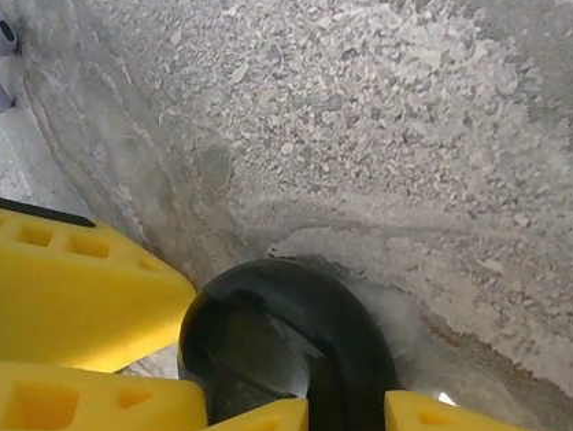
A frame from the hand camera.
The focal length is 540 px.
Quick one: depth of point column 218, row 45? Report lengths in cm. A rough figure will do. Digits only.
12

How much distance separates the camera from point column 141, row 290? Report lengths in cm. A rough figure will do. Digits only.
13

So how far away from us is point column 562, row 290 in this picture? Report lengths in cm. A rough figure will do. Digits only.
8

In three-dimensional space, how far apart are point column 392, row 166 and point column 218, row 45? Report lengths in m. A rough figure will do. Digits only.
0.05

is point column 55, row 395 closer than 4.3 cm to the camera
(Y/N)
N

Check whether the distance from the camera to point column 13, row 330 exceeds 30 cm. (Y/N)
N

